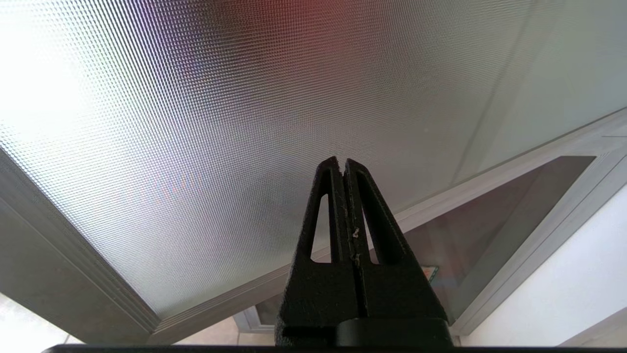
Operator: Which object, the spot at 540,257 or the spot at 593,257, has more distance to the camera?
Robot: spot at 540,257
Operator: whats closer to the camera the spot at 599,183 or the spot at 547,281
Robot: spot at 599,183
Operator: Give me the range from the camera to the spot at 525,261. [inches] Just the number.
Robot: 24.7
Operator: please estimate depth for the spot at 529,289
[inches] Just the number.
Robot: 26.1
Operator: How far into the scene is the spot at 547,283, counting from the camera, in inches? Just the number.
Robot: 24.0
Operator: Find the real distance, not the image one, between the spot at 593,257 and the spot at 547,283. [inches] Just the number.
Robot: 4.9
